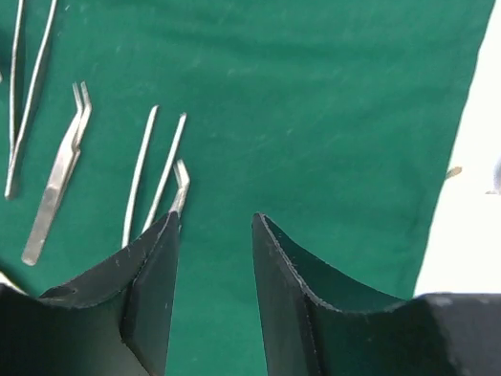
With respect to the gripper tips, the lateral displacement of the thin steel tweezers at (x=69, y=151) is 8.5 centimetres to the left.
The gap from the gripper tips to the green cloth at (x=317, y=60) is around 11.1 centimetres.
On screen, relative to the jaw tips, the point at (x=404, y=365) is lower.
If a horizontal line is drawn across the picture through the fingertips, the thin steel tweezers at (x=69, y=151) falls above it.
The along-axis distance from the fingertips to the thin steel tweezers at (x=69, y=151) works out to 6.9 centimetres.
